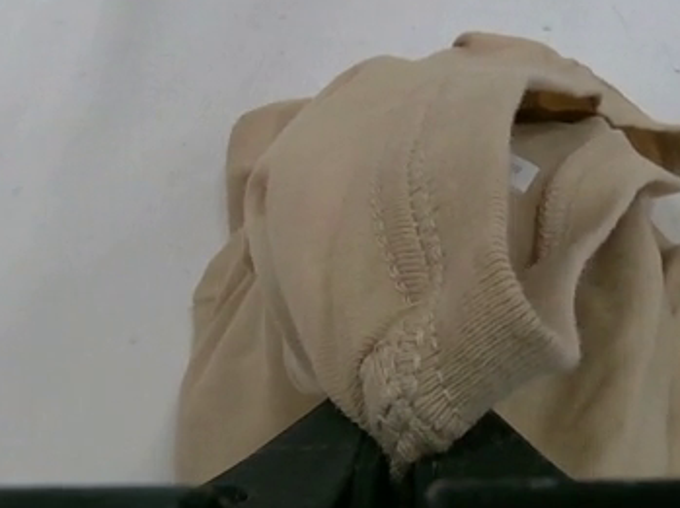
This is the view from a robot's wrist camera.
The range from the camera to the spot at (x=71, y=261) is 37 centimeters.
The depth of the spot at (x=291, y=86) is 38 centimeters.
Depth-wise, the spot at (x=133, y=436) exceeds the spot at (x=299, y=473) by 25 centimeters.
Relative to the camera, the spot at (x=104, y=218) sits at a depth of 38 centimeters.
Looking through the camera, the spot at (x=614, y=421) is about 25 centimeters away.
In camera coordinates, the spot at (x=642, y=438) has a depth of 25 centimeters.
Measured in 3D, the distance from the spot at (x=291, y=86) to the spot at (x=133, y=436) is 18 centimeters.
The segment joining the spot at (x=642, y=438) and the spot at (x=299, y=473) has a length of 20 centimeters.
